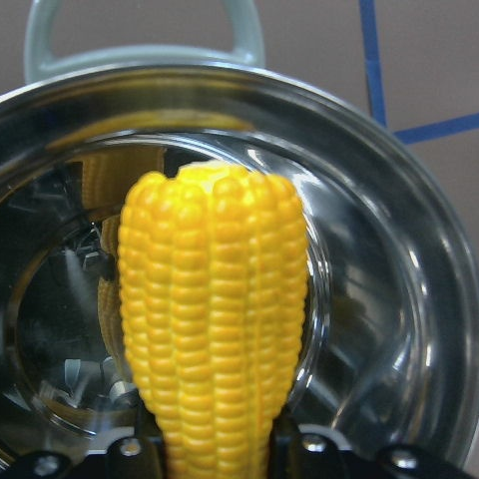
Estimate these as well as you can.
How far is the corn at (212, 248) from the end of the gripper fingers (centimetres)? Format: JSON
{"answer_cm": 7.5}
